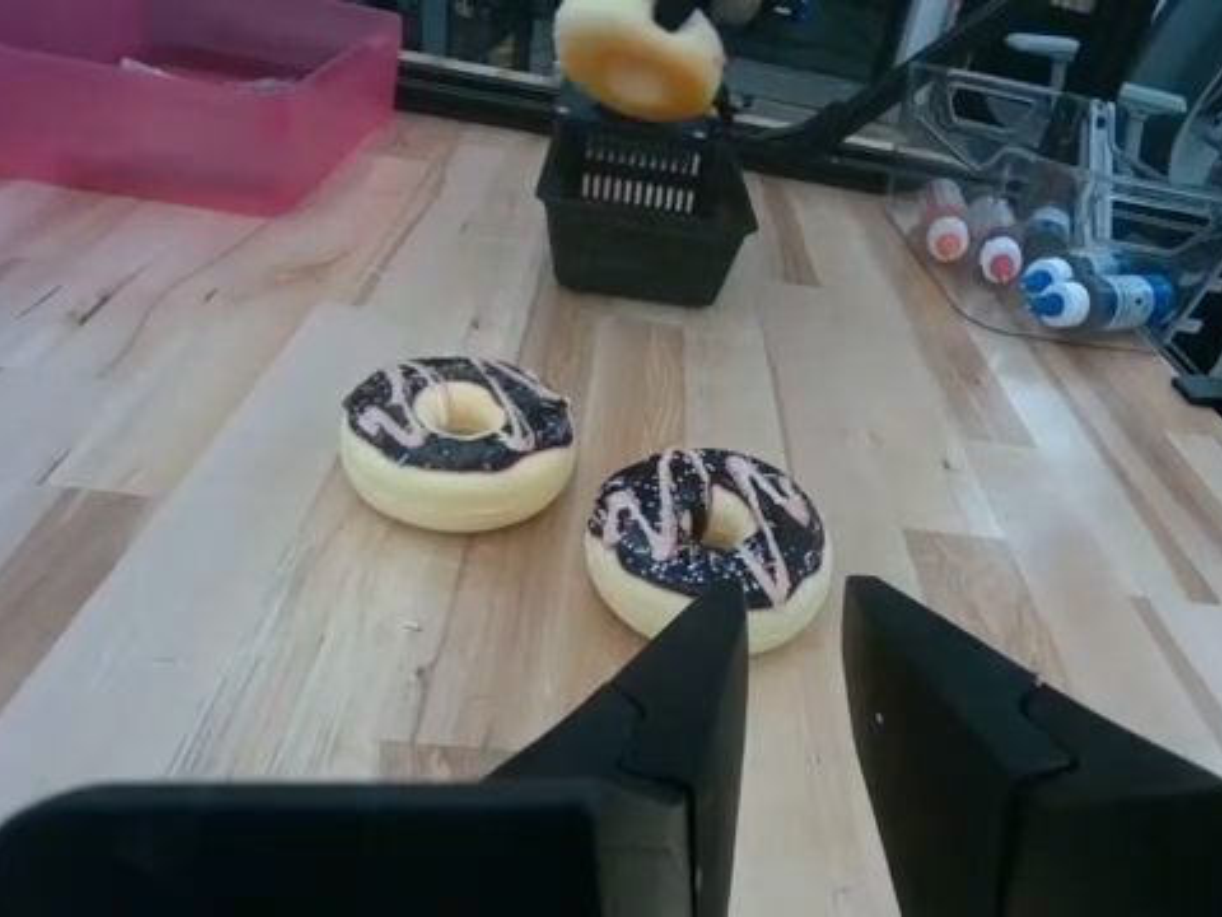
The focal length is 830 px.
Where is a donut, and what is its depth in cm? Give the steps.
Position in the image: (459, 434)
Edge pixels: (342, 444), (574, 444)
Size in the image = 574 - 342 = 232 px
Physical size ≈ 7.7 cm
Depth = focal length * physical size / size in the image = 830 * 7.7 / 232 = 27.5 cm
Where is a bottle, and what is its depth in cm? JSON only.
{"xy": [1093, 304], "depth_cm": 51.6}
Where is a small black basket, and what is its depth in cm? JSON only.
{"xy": [675, 169], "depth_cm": 54.8}
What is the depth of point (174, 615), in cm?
23.7
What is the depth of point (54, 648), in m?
0.22
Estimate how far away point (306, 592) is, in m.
0.25
